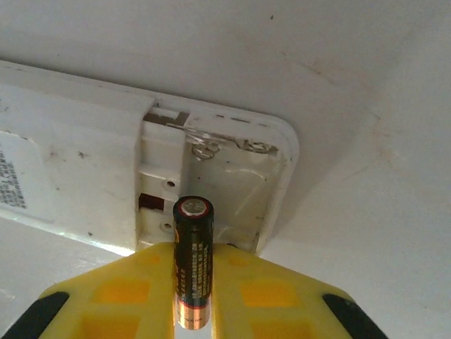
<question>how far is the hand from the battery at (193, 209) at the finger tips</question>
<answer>0.025 metres.</answer>
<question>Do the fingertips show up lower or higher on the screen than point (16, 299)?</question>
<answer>Higher.</answer>
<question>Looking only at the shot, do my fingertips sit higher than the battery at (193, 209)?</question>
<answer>No.</answer>
